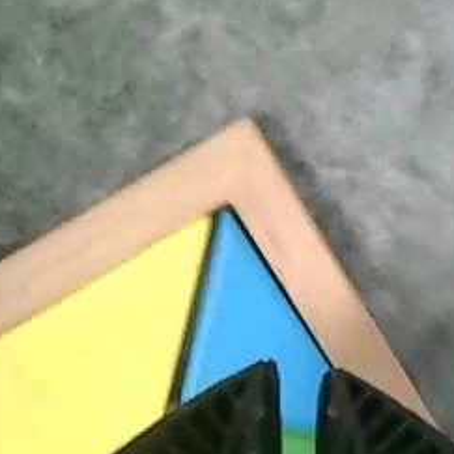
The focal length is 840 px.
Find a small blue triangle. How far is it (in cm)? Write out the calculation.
Position in the image: (245, 324)
Edge pixels: (198, 308), (309, 332)
Apparent span = sqrt((309 - 198)^2 + (332 - 308)^2) = 114 px
Real span: about 2.0 cm
Distance = focal length * real span / apparent span = 840 * 2.0 / 114 = 14.7 cm
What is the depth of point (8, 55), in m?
0.140
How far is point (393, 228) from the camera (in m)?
0.152
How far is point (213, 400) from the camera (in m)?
0.117
